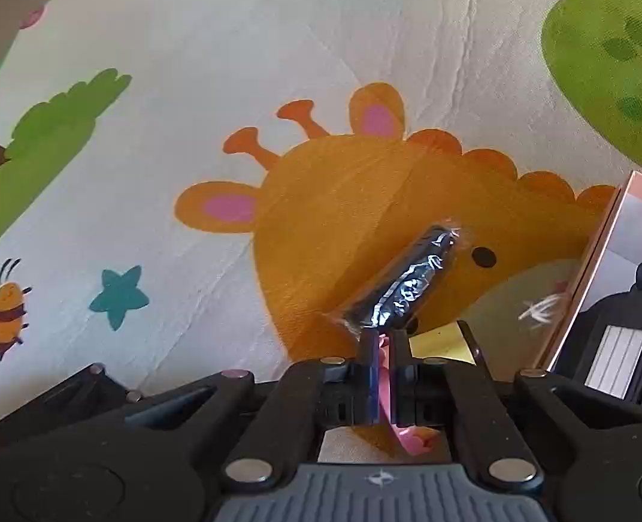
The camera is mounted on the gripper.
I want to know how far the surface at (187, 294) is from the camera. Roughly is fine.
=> It's 26 centimetres away.
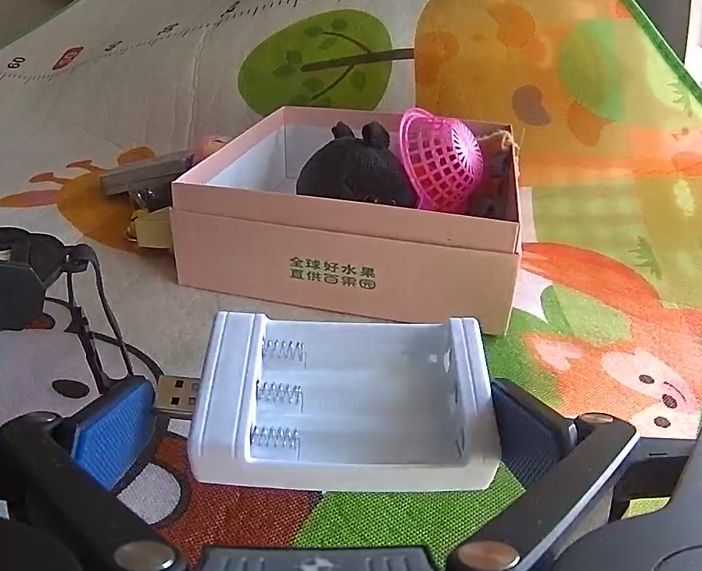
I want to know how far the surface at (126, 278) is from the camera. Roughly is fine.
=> It's 36 centimetres away.
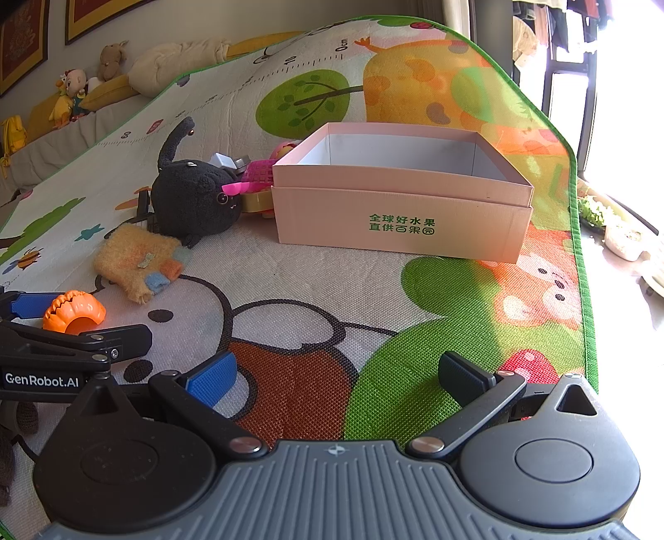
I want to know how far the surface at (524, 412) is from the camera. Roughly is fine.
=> It's 8 centimetres away.
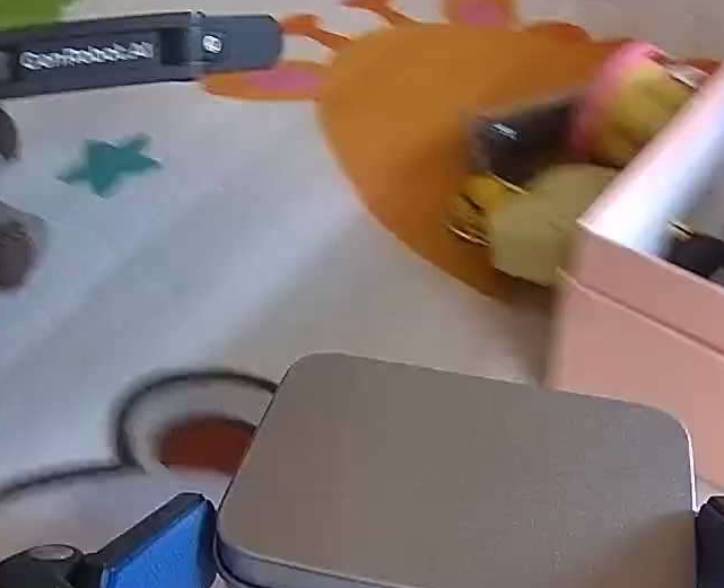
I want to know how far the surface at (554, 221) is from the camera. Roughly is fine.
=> It's 28 centimetres away.
